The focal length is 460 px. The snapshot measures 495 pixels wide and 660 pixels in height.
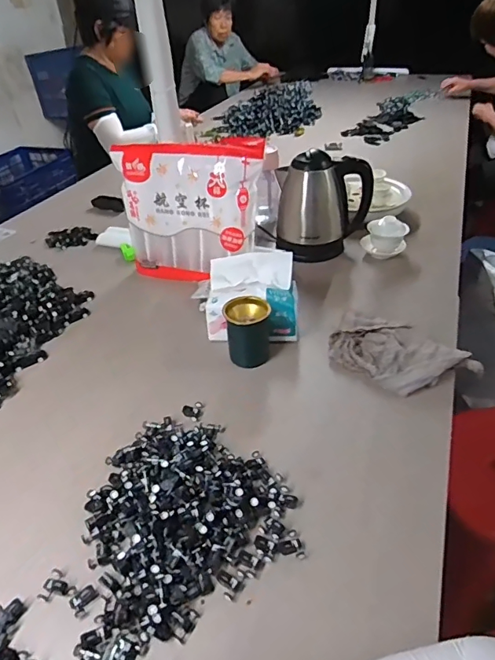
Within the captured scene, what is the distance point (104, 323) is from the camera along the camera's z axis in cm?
90.4

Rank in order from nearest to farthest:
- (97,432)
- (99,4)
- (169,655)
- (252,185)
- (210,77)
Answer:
(169,655) < (97,432) < (252,185) < (99,4) < (210,77)

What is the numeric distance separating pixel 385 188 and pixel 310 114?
1.07 m

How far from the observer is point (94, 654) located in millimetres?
451

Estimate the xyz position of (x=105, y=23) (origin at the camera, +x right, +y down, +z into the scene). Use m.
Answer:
(-0.496, -1.070, 1.606)

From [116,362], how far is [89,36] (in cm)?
143.4

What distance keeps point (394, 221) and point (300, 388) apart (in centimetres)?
48.0

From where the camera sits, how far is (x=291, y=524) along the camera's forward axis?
21.69 inches

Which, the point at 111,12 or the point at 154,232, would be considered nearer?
the point at 154,232

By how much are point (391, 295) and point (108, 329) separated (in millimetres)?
556

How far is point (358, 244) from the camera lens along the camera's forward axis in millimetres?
1059

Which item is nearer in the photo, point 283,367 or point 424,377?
point 424,377

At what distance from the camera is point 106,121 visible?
1667 mm

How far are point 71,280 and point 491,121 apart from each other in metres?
1.74

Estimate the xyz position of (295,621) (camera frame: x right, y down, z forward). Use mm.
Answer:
(50, 304, 479)

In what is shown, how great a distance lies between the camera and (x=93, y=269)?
105.2 cm

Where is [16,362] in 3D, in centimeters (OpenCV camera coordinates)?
(-40.2, 5.7, 80.0)

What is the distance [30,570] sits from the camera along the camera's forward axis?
52.3cm

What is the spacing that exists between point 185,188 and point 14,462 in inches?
22.32

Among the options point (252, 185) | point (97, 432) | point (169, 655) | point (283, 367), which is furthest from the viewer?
point (252, 185)

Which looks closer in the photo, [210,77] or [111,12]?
[111,12]

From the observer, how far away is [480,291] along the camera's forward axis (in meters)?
1.17

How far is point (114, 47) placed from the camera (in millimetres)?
1653
